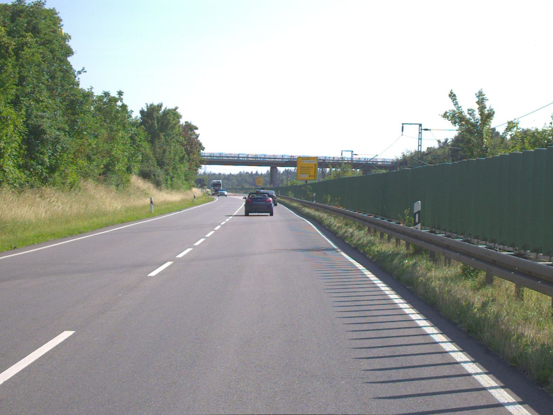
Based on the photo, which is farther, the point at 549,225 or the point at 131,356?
the point at 549,225

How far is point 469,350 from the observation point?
36.8 feet

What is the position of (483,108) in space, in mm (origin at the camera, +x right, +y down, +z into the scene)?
(5731, -2715, 32756)

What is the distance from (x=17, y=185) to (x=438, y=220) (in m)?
28.9

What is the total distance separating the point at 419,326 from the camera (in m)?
13.1

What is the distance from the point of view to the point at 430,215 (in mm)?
22272

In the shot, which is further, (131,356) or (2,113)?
(2,113)

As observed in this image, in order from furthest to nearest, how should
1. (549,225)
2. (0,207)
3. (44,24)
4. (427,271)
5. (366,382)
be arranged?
1. (44,24)
2. (0,207)
3. (427,271)
4. (549,225)
5. (366,382)

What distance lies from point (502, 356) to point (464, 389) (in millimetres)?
1881

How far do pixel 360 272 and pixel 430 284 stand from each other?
403 cm

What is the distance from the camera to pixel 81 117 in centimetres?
6124

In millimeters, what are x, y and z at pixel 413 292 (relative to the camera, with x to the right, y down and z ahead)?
(2009, 1244, 17381)

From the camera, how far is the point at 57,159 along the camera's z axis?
5535cm

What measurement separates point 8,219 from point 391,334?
27401 mm

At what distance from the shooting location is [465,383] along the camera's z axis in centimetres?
929

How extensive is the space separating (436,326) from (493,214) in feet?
14.2

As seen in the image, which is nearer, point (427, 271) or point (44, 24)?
point (427, 271)

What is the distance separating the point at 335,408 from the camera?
8.28 m

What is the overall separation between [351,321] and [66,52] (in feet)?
155

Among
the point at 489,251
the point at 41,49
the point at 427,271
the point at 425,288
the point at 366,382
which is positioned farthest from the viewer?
the point at 41,49

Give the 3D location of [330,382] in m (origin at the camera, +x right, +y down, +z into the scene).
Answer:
(0.43, 1.37, 9.34)

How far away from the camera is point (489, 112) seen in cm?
3217

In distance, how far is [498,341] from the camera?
11439 millimetres
